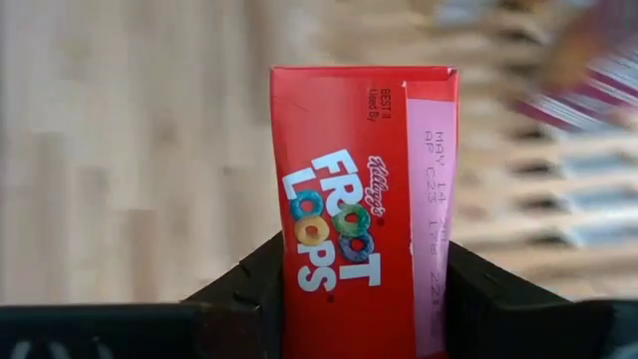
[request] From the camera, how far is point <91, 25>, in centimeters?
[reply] About 45.1 cm
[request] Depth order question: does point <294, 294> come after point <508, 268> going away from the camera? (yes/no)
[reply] No
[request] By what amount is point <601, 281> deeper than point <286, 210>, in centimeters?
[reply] About 32.2 cm
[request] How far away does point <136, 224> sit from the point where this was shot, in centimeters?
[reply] About 42.6 cm
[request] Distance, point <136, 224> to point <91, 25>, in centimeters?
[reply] About 28.9 cm
